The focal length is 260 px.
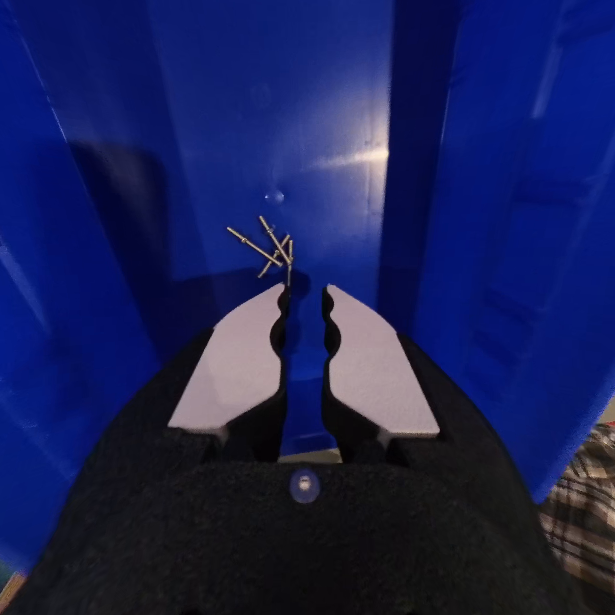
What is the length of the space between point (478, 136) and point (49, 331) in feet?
0.656

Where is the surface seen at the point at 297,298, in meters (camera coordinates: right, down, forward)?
(-0.006, -0.006, 0.171)

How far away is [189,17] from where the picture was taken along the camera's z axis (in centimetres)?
10.5

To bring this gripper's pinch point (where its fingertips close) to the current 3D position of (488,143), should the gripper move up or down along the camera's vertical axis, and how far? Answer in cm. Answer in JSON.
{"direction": "up", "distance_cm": 6.0}

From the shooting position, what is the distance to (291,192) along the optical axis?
14.0cm

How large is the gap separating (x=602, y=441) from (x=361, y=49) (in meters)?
0.530

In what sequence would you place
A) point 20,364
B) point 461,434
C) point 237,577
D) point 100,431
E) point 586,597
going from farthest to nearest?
point 586,597
point 100,431
point 20,364
point 461,434
point 237,577

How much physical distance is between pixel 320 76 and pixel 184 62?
0.059 meters

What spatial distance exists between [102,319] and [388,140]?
0.567ft

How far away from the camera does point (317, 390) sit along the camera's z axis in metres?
0.191

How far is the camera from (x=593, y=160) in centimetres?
7.9

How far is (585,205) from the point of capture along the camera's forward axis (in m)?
0.083

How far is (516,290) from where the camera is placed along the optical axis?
0.110 metres

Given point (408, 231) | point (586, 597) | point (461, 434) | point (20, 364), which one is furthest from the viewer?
point (586, 597)

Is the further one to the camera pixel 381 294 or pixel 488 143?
pixel 381 294

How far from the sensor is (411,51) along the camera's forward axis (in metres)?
0.119

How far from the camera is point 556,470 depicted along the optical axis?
11.0cm

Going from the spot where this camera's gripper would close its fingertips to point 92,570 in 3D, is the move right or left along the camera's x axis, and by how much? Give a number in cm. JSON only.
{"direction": "left", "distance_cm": 3.2}

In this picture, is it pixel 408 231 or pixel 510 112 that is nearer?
pixel 510 112

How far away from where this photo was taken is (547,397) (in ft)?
0.347

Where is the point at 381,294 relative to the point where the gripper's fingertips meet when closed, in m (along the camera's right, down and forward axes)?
(0.051, 0.001, 0.033)

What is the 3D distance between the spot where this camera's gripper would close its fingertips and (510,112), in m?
0.112

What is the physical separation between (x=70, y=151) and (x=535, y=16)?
0.190 metres

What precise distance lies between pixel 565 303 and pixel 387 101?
0.118 metres

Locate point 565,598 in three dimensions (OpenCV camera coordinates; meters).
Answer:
(0.041, 0.046, 0.041)

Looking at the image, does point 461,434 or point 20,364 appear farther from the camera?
point 20,364

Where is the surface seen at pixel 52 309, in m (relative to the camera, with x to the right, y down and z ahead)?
(-0.104, 0.001, 0.105)
